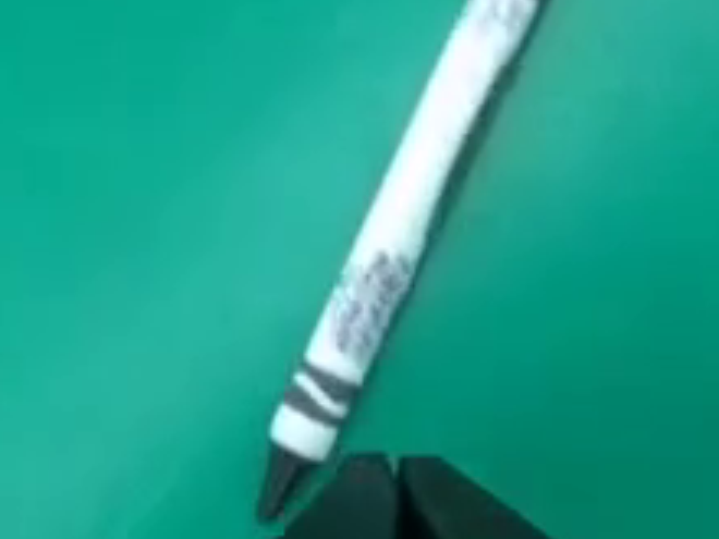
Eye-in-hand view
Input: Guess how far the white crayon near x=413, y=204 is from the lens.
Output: 14.5cm
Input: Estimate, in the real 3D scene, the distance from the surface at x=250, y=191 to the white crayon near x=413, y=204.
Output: 2.4cm
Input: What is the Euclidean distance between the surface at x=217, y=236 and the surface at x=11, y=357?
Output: 3.6cm
